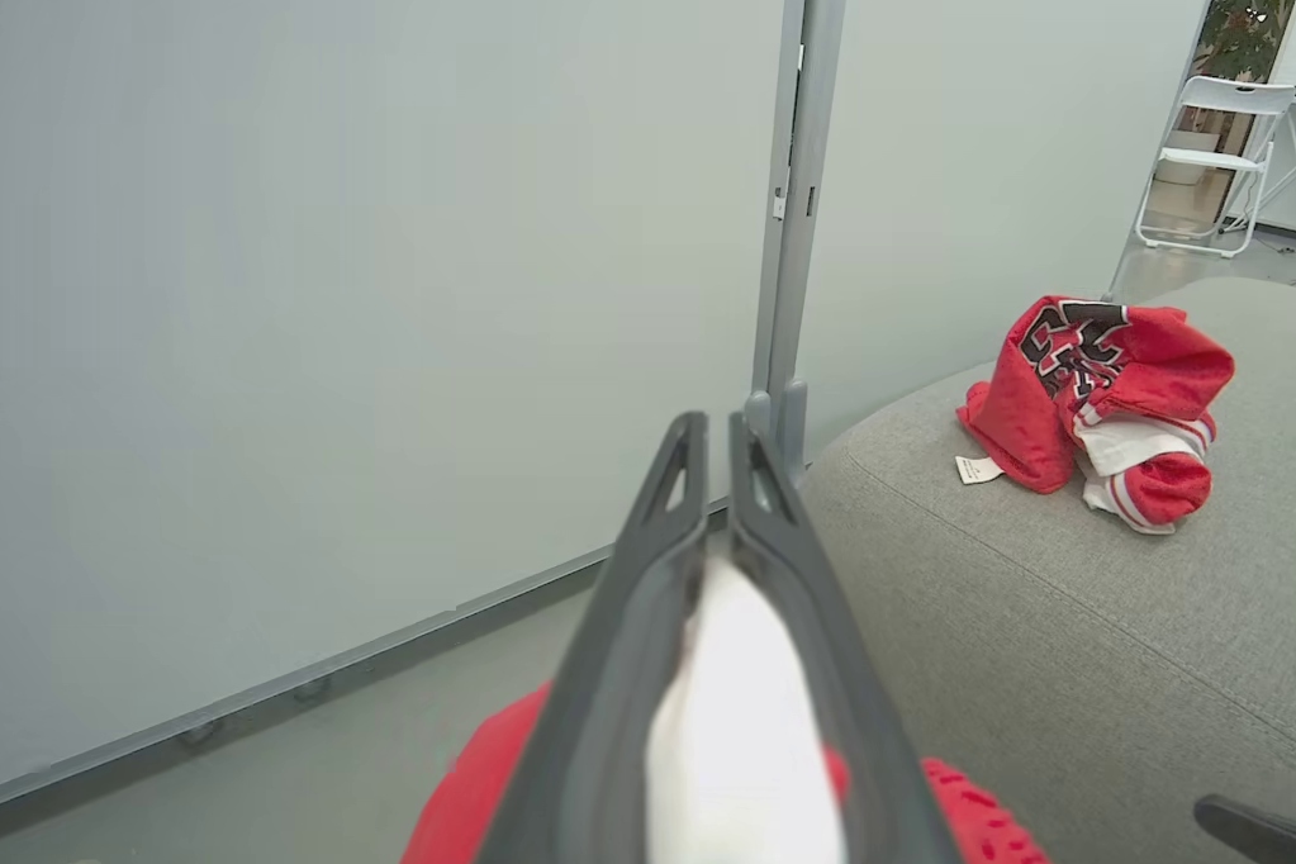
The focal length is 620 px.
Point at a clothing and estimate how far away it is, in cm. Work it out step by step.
Position in the image: (1112, 375)
Endpoints: (999, 358), (1212, 442)
Size in the image = √((1212 − 999)² + (442 − 358)²) = 229 px
Actual size ≈ 16.1 cm
Distance from the camera = focal length × actual size ÷ size in the image = 620 × 16.1 ÷ 229 = 43.6 cm
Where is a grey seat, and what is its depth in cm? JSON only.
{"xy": [1259, 660], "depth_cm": 33.7}
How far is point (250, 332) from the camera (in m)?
0.456
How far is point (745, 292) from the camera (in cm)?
74.1
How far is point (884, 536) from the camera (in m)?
0.484
